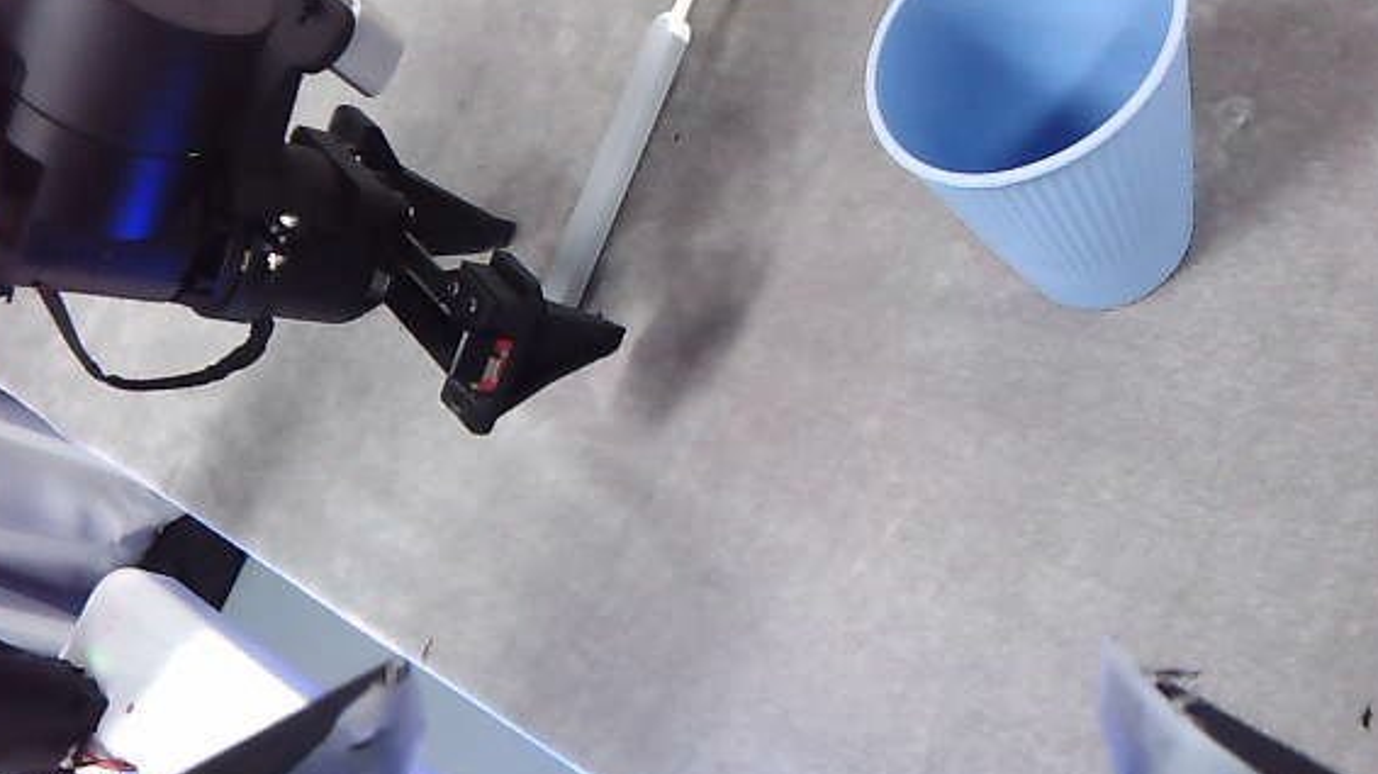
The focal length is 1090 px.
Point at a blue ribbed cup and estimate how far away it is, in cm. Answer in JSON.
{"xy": [1028, 59], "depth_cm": 33.2}
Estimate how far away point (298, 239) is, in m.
0.34
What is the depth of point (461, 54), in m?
0.56
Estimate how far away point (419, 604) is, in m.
0.47
